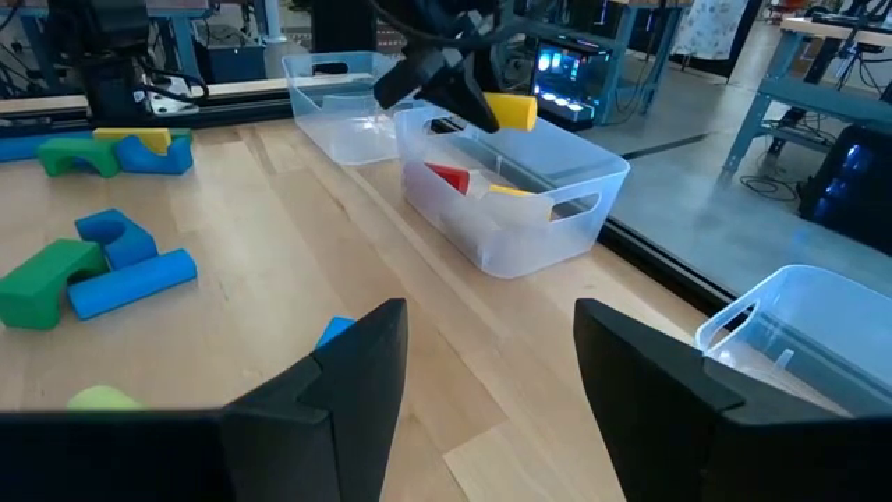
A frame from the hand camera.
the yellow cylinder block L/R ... right
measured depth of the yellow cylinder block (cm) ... 40.4
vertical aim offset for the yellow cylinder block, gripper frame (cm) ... up 2.9
